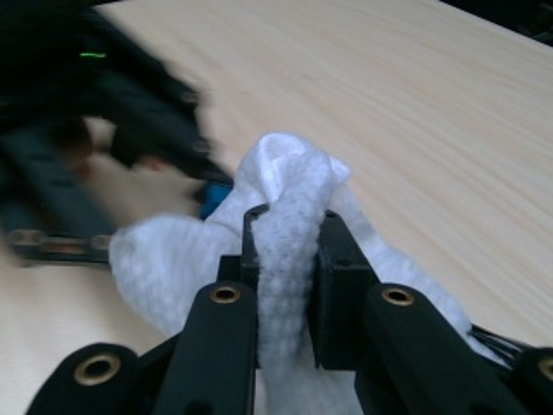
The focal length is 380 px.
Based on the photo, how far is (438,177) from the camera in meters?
0.247

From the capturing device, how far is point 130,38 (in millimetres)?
143

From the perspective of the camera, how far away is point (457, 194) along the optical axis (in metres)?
0.238

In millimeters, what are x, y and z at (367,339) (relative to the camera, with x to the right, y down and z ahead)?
(16, 24, 68)

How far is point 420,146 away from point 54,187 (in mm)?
232

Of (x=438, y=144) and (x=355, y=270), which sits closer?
(x=355, y=270)

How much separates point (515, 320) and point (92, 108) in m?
0.210

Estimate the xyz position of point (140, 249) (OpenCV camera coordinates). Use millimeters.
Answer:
(-34, 11, 92)

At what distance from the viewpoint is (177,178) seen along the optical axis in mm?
224

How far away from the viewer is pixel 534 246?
0.216 m

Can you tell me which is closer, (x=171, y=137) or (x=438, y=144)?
(x=171, y=137)

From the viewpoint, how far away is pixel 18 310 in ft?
0.529

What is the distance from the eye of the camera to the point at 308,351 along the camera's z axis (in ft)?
0.273

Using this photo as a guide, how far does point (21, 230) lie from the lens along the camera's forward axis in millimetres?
104

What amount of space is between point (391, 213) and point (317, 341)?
157 mm

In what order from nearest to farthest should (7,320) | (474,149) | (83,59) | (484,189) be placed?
(83,59) < (7,320) < (484,189) < (474,149)

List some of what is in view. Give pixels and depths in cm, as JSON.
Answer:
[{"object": "white wipe", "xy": [292, 227], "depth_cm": 8.3}]

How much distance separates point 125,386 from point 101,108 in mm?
118
